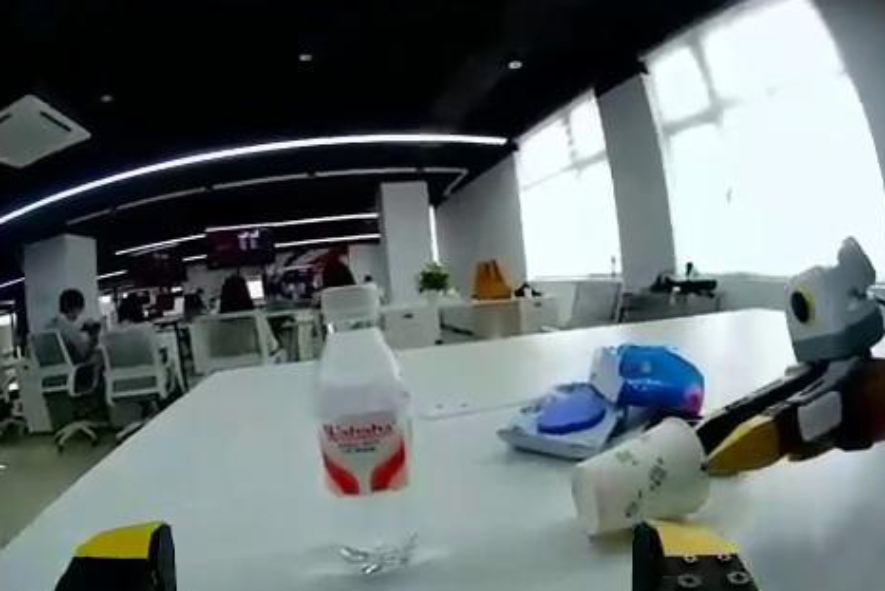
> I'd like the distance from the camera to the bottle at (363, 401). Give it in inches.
8.2 inches
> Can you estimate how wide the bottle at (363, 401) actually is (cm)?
4.9 centimetres
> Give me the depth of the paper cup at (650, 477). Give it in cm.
21.6 centimetres
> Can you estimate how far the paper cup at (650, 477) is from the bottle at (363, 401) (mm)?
186 millimetres
